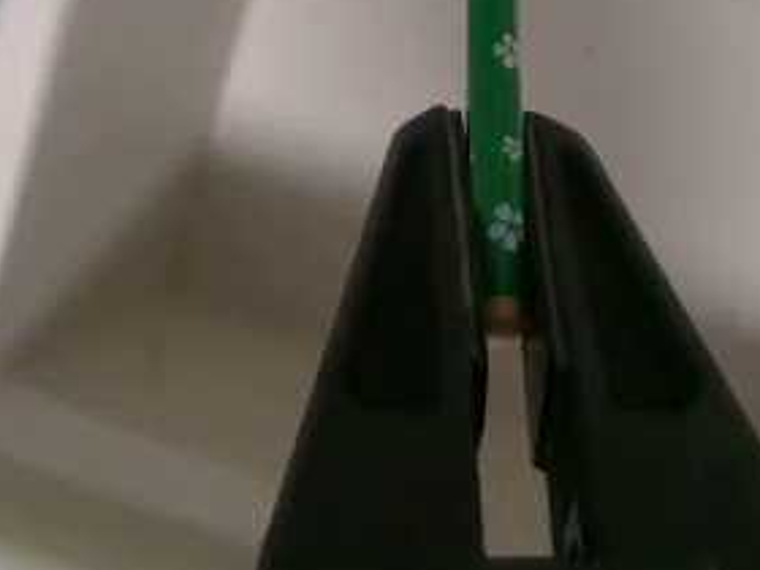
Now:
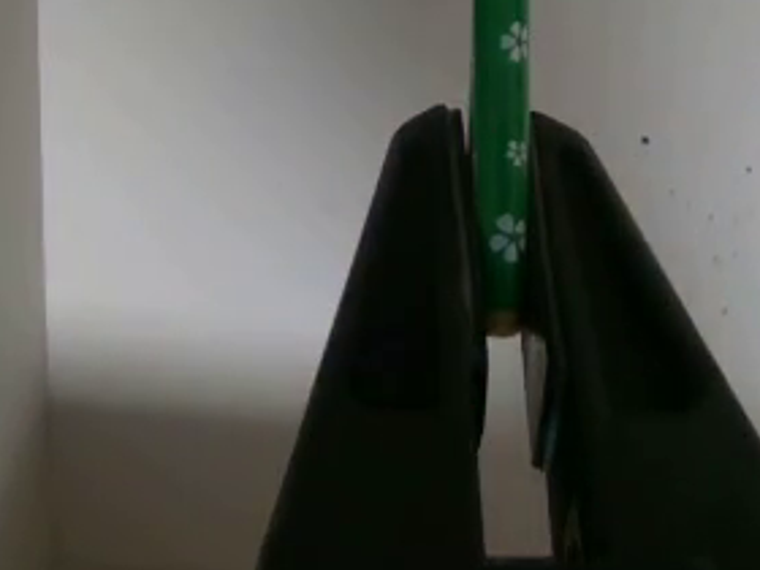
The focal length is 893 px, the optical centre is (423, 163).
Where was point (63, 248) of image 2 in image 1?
[246, 64]
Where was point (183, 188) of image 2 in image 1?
[324, 38]
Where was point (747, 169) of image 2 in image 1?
[654, 81]
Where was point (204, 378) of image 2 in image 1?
[305, 165]
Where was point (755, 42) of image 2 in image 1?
[664, 3]
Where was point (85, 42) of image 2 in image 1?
out of view
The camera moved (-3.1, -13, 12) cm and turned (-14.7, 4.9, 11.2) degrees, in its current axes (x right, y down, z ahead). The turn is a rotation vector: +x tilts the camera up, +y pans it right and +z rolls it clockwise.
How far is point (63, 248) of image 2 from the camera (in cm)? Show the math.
Match in image 1: (246, 64)
Lens distortion: small
With the camera's turn undone = (246, 64) rotated by (14.7, -4.9, -11.2) degrees = (111, -135)
Parallax in y = -135 - 248 = -383 px
Pixels from centre = -135 - 163 = -298 px
Depth = (focal length * move down - pixels from centre * move ahead) / parallax = (893 * (-13) - (-298) * 12) / (-383) = (-11609 - (-3576)) / (-383) = -8033 / (-383) = 21.0 cm
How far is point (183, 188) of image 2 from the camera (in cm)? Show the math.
Match in image 1: (324, 38)
Lens distortion: small
With the camera's turn undone = (324, 38) rotated by (14.7, -4.9, -11.2) degrees = (188, -180)
Parallax in y = -180 - 188 = -368 px
Pixels from centre = -180 - 163 = -343 px
Depth = (focal length * move down - pixels from centre * move ahead) / parallax = (893 * (-13) - (-343) * 12) / (-368) = (-11609 - (-4116)) / (-368) = -7493 / (-368) = 20.4 cm
